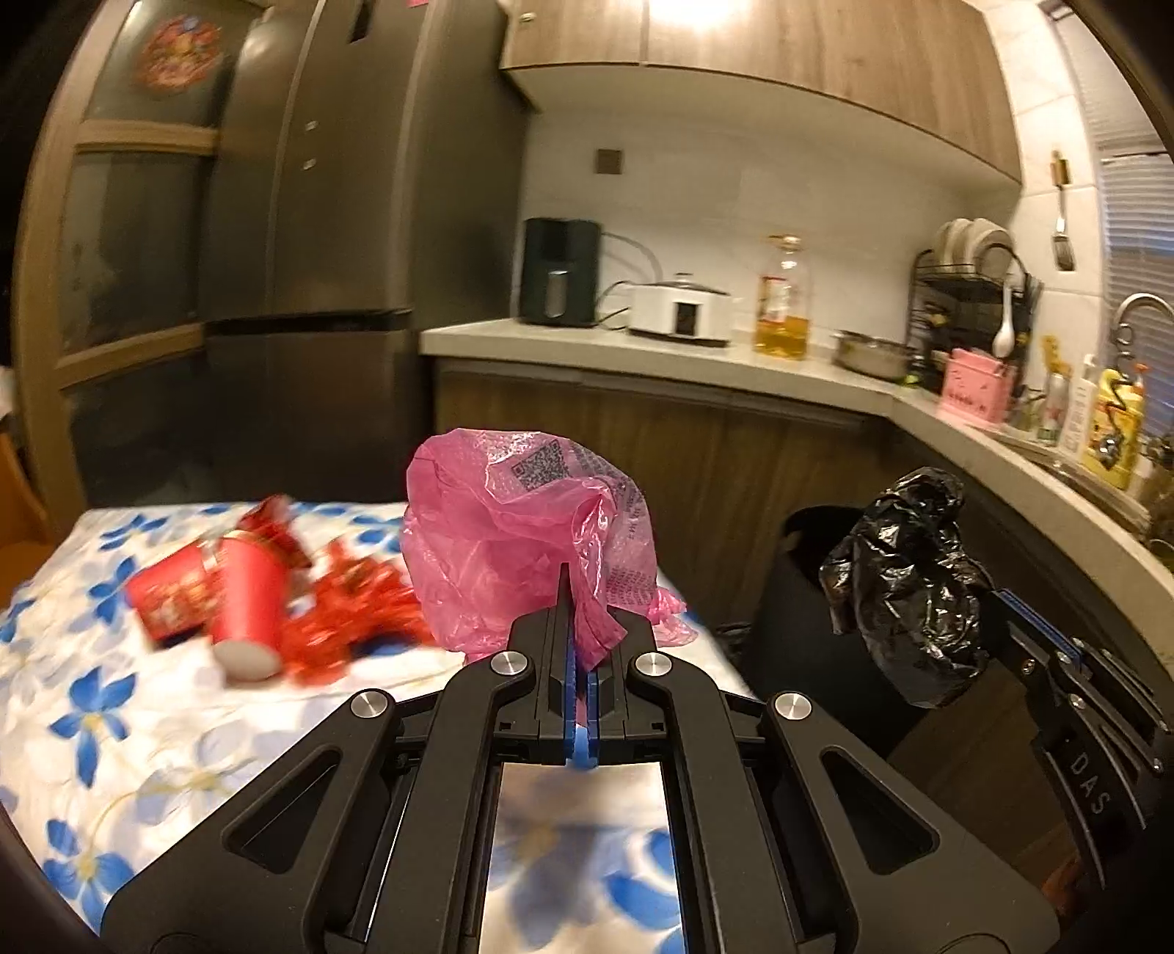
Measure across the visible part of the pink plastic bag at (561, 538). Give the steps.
Physical span: about 7.2 cm
Endpoints: (411, 579), (648, 515)
Span in pixels = sqrt((648 - 411)^2 + (579 - 515)^2) = 245 px
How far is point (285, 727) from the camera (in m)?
0.19
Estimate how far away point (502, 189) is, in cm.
108.9
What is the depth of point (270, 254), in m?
0.74
